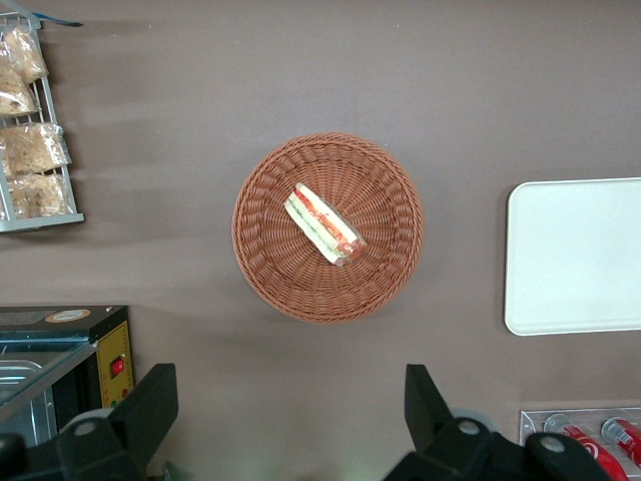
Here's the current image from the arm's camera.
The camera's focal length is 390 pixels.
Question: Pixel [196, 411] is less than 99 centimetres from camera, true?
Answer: yes

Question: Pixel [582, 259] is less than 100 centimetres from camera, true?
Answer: yes

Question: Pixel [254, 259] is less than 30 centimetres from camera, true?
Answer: no

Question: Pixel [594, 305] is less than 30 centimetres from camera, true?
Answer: no

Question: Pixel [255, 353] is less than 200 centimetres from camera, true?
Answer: yes

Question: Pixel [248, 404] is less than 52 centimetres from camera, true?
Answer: no

